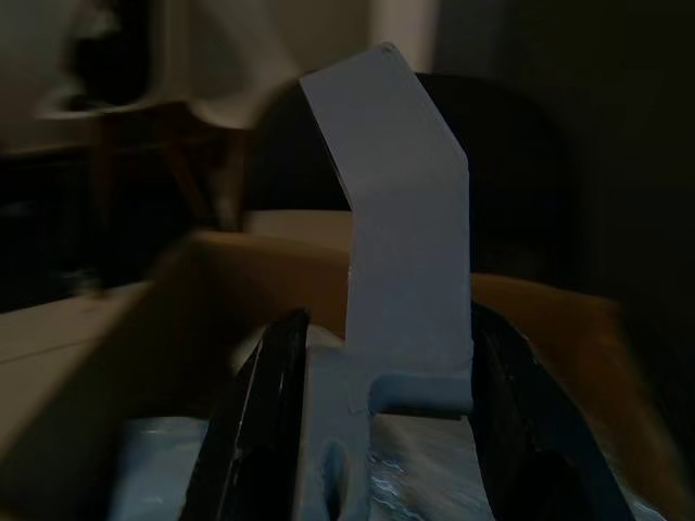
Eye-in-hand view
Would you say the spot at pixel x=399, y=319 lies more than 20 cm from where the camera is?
nope

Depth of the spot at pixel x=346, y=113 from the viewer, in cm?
It's about 10.6 cm away.

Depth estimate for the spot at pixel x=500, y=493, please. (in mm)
Looks like 74 mm.

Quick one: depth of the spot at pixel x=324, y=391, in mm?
It's about 73 mm away.

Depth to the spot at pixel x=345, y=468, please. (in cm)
It's 6.5 cm away.

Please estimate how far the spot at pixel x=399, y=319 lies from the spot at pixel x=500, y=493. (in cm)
Close to 3.3 cm.

